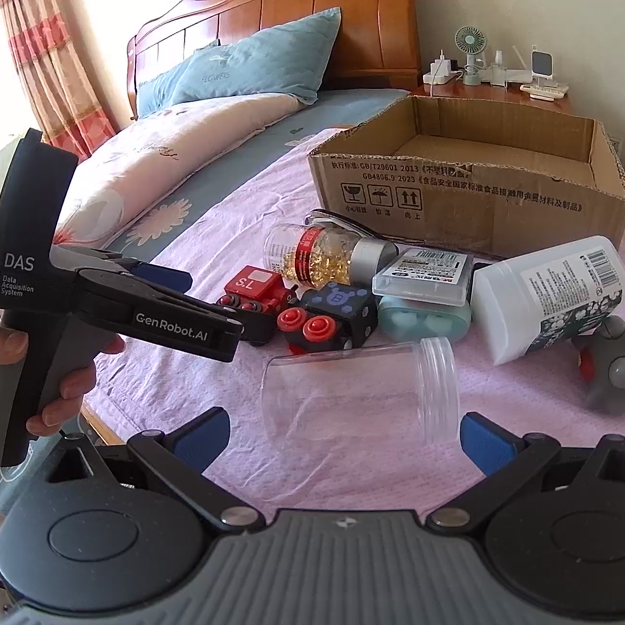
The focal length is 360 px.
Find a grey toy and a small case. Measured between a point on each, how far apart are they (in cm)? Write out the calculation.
Grey toy: pixel (623, 361), depth: about 14.8 cm
Small case: pixel (405, 319), depth: about 21.3 cm
Gap in the image plane: about 11.5 cm
Depth gap = 21.3 - 14.8 = 6.5 cm
Distance = sqrt(gap in the image plane^2 + depth gap^2) = sqrt(11.5^2 + 6.5^2) = 13.2 cm
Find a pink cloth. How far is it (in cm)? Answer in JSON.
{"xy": [132, 395], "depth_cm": 23.0}
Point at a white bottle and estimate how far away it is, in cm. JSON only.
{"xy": [535, 300], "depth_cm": 14.9}
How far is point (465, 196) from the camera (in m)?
0.230
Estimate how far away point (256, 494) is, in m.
0.173
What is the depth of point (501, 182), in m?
0.207
